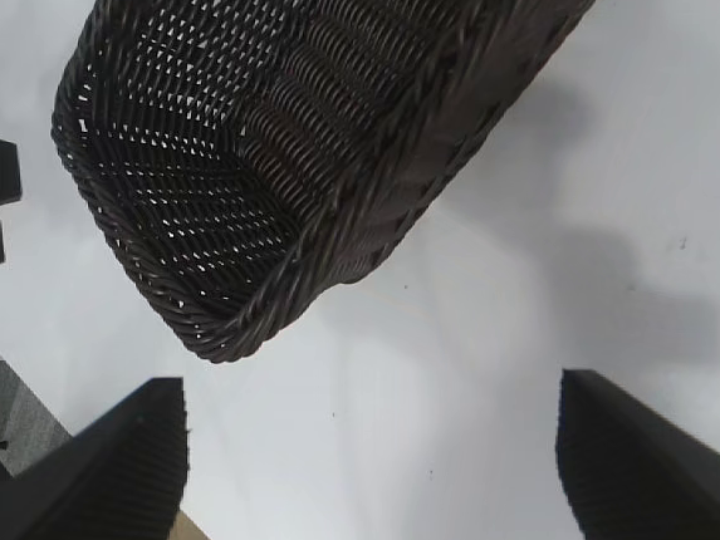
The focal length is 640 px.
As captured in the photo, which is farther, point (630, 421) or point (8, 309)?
point (8, 309)

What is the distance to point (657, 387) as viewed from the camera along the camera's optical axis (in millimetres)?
248

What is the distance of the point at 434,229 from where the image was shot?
307 mm

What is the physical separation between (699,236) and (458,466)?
0.443 ft

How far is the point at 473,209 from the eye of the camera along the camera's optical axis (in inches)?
11.76

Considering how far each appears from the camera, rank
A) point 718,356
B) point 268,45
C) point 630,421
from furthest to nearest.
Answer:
point 268,45 → point 718,356 → point 630,421

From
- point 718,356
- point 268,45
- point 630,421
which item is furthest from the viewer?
point 268,45

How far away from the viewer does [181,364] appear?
0.375 m

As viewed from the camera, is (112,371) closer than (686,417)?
No

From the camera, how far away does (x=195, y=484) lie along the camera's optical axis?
35.5 cm

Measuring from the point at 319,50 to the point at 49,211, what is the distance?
0.814 feet

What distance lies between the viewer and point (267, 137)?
0.355 metres

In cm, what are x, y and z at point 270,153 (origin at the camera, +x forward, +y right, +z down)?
(35.2, -4.9, -6.4)

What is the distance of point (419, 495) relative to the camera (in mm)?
288

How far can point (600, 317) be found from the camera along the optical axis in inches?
10.33

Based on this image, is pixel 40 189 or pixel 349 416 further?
pixel 40 189

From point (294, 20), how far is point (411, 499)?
25.3cm

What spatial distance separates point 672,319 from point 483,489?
0.102 meters

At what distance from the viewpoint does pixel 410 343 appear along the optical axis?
0.303 metres

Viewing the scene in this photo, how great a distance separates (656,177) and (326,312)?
0.165 m

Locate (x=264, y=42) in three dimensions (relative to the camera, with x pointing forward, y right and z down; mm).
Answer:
(350, -52, -125)

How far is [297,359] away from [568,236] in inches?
5.85

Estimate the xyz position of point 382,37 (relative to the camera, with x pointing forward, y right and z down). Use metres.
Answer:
(0.326, 0.011, -0.118)
